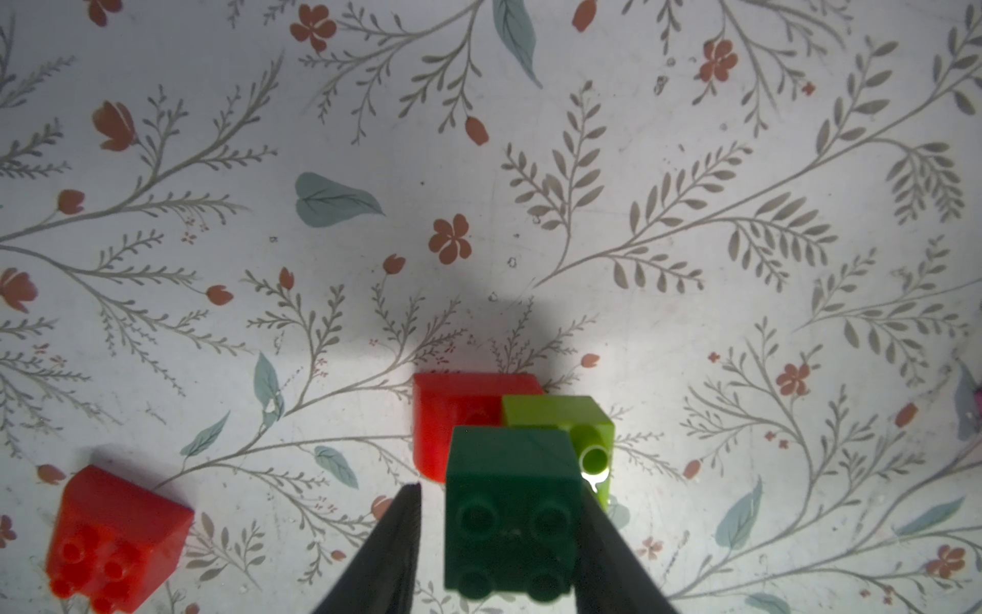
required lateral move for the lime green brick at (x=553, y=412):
Right
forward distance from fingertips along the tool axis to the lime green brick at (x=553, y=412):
1.7 cm
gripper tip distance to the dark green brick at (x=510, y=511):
1.8 cm
